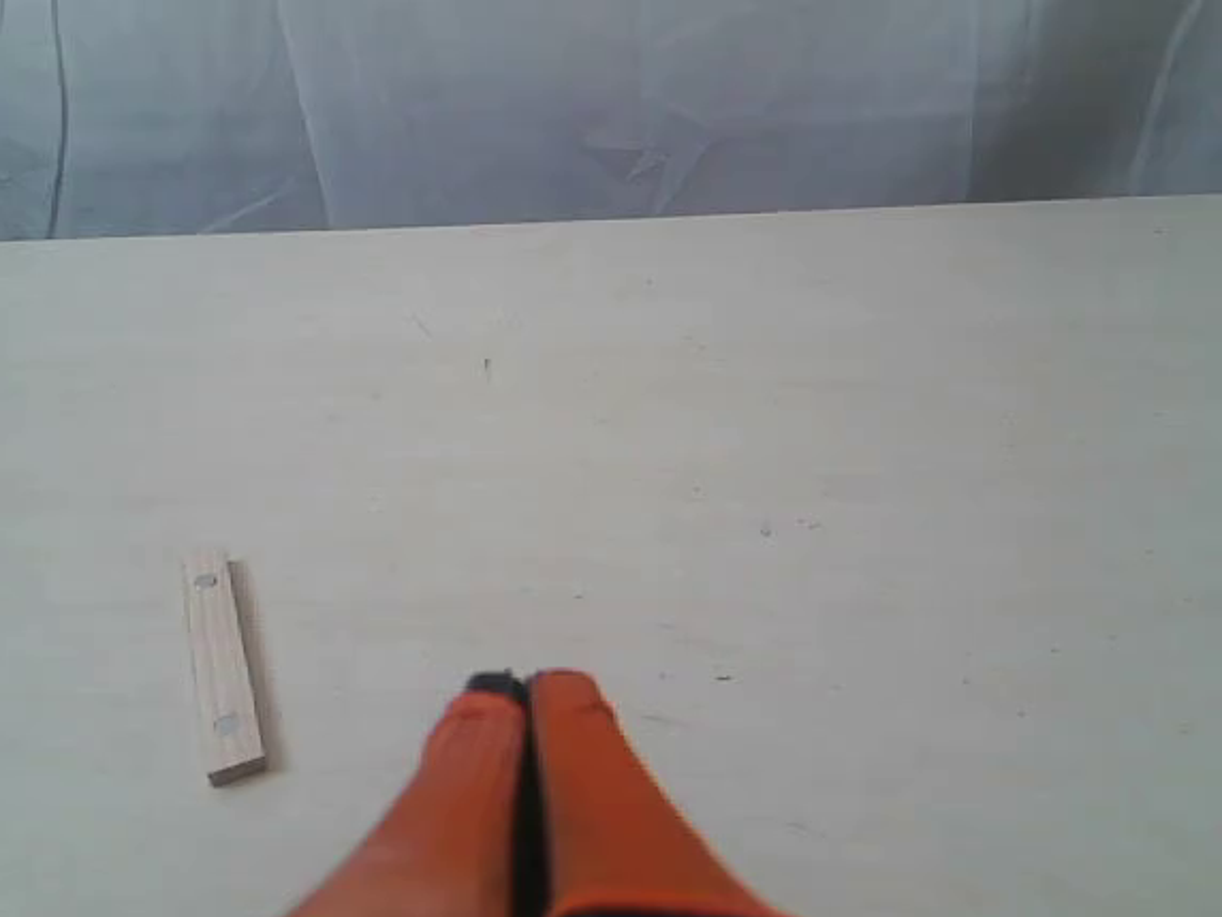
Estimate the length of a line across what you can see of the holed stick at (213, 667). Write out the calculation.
True size ≈ 2.0 cm
Edge pixels: (192, 671), (247, 661)
Apparent size = √((247 − 192)² + (671 − 661)²) = 56 px
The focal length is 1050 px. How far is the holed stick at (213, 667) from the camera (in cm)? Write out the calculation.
Distance from the camera = focal length × true size ÷ apparent size = 1050 × 2.0 ÷ 56 = 37.5 cm
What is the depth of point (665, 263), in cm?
62.6
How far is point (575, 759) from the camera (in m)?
0.094
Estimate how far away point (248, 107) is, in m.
0.755
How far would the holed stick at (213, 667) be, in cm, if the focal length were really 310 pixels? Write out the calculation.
Distance from the camera = focal length × true size ÷ apparent size = 310 × 2.0 ÷ 56 = 11.1 cm
